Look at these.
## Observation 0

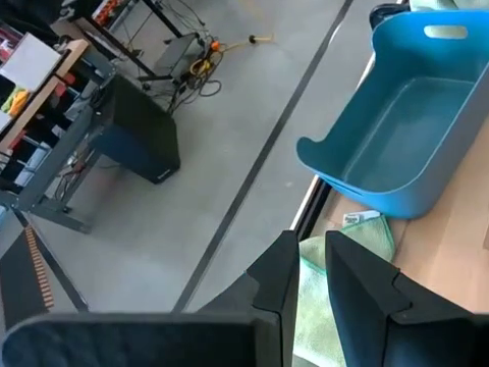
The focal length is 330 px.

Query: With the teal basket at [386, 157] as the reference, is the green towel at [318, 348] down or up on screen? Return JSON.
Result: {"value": "down"}
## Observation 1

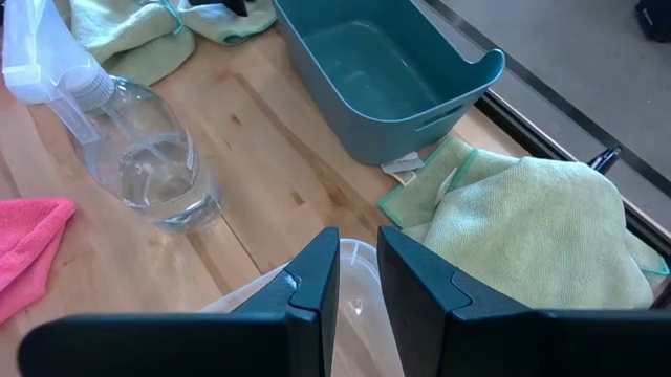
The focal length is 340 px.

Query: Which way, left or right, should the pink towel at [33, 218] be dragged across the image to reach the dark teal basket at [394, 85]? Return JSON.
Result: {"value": "right"}
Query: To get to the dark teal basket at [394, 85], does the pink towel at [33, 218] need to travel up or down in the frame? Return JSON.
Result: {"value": "up"}
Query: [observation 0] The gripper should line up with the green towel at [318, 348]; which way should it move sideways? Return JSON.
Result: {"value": "right"}
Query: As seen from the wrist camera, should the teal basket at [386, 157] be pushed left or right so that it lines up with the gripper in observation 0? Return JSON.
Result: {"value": "left"}
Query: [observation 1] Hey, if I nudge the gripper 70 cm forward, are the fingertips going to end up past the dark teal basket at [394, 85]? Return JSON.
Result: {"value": true}
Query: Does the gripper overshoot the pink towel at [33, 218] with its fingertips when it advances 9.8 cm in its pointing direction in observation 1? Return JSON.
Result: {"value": false}
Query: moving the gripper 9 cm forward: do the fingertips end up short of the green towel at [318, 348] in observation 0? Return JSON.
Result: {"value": true}
